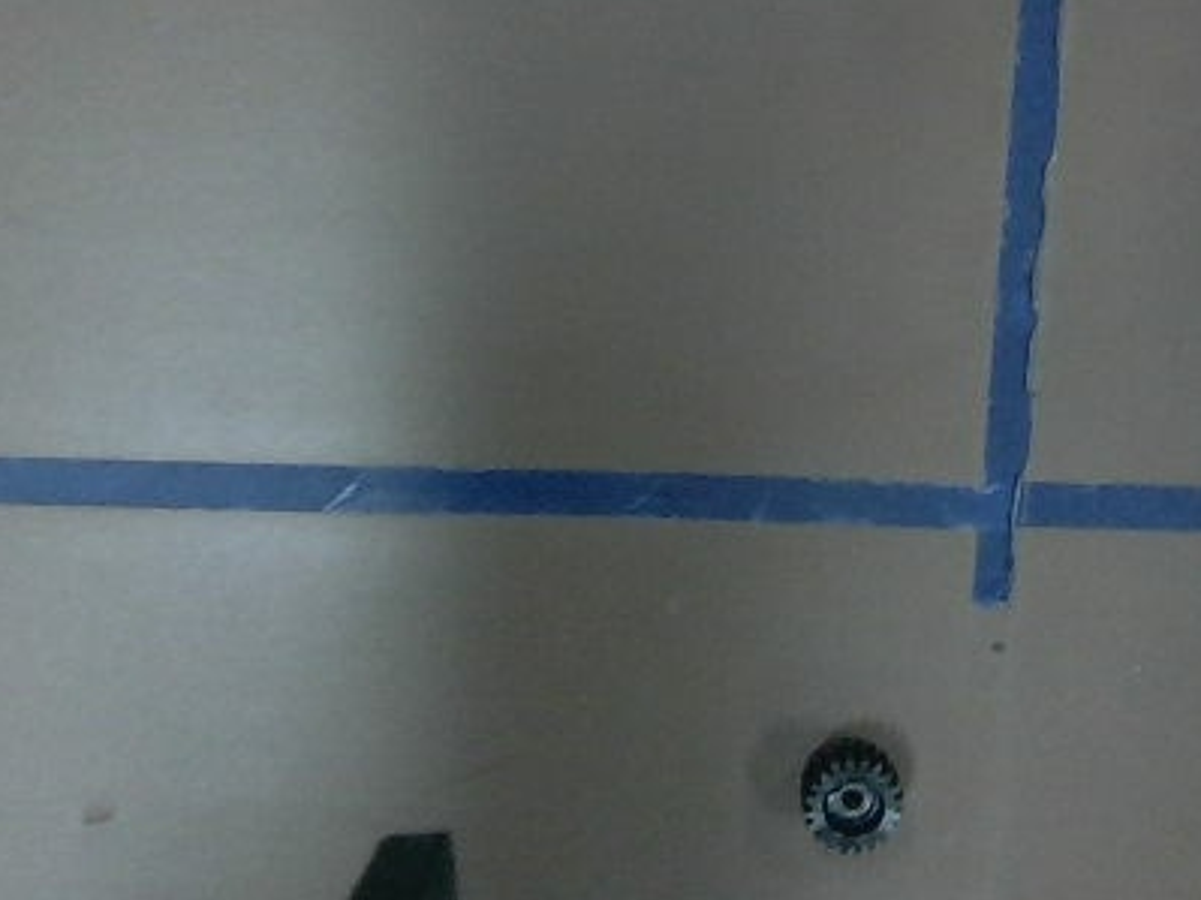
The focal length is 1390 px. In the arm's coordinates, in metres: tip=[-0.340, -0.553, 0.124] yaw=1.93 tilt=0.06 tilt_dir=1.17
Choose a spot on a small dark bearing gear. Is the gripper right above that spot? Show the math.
Small dark bearing gear: at (853, 787)
Where the gripper would land: (796, 536)
Offset right in the image ≈ 0.012 m
Offset up in the image ≈ -0.055 m
Image right, in the arm's axes = (cos(yaw), sin(yaw)) = (cos(1.93), sin(1.93)) = (-0.352, 0.936)
Image up, in the arm's axes = (-sin(yaw), cos(yaw)) = (-0.936, -0.352)
Move = offset right × image right + offset up × image up = 0.012 × (-0.352, 0.936) + (-0.055) × (-0.936, -0.352) = (0.047, 0.031) m
New position = tip + move = (-0.340, -0.553) + (0.047, 0.031) = (-0.293, -0.522) m
Distance to move = √(0.047² + 0.031²) = 0.056 m
Lined up (within 0.02 m)? 0.056 ≥ 0.02, so no
